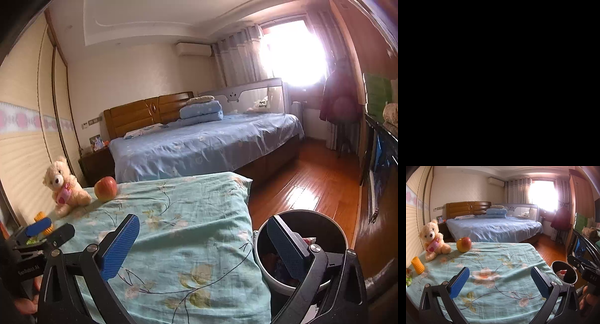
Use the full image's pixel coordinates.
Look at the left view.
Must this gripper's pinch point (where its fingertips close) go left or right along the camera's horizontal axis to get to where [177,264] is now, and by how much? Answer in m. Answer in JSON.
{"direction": "left", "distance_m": 0.042}

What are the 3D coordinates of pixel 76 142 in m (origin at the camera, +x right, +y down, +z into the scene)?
(-2.074, -0.467, 1.880)

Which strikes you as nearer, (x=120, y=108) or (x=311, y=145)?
(x=311, y=145)

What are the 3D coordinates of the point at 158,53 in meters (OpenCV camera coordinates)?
(-0.861, -2.351, 2.306)

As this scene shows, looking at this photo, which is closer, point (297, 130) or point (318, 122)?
point (297, 130)

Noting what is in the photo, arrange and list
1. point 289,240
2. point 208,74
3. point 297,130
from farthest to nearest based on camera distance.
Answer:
point 208,74 → point 297,130 → point 289,240

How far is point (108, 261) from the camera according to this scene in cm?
6.3

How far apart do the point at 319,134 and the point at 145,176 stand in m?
2.56

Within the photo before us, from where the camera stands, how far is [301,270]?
5.7 cm

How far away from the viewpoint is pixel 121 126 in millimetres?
2244

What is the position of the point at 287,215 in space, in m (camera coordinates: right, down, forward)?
(0.198, 0.102, 0.304)

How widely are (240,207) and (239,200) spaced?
0.106 feet

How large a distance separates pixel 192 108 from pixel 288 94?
1.22 metres

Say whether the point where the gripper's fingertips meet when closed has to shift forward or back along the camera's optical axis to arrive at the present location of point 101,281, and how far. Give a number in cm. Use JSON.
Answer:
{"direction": "back", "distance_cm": 8.7}

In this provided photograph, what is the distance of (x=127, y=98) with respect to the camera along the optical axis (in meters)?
2.25

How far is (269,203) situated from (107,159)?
2167 millimetres

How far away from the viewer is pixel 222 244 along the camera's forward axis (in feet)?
0.81

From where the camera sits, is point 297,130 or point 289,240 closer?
point 289,240

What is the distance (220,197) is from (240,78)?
3027 mm

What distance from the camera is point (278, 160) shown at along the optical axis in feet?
4.26

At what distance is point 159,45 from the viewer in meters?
2.25

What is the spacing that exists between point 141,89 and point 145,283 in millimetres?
2907

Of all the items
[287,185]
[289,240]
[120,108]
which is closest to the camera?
[289,240]

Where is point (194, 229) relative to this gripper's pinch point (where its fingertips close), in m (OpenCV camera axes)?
(-0.016, 0.075, 0.153)

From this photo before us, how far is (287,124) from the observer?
1.26m

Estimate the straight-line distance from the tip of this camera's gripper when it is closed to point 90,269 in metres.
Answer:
0.10

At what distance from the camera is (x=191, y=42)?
2.45 meters
